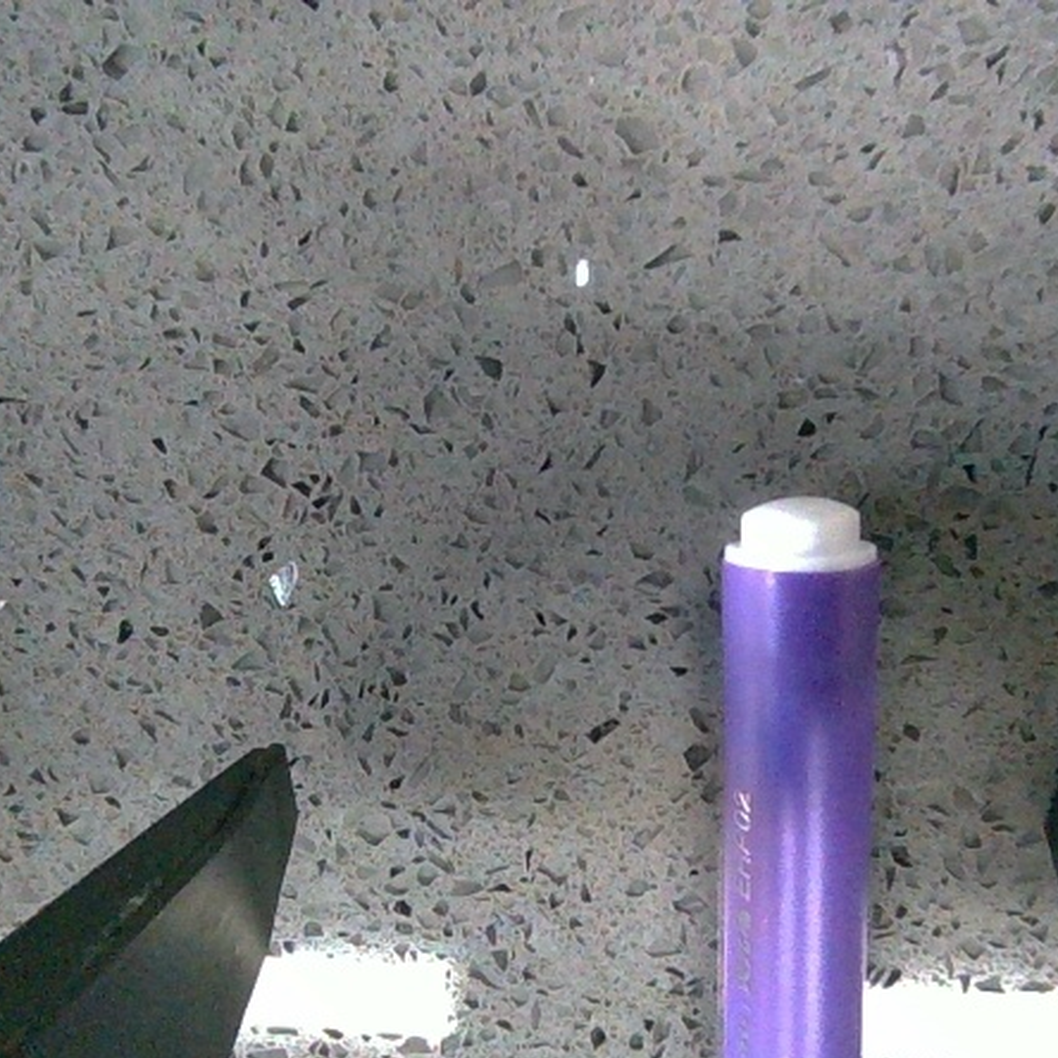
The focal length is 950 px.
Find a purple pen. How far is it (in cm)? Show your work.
Location: (801, 570)
Opposite edges: (724, 820), (871, 821)
Span in the image = √((871 - 724)² + (821 - 820)²) = 147 px
Physical span ≈ 1.5 cm
Distance = focal length × physical span / span in the image = 950 × 1.5 / 147 = 9.7 cm
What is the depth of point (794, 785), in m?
0.094
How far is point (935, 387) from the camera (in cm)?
9.9
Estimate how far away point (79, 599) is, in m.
0.111
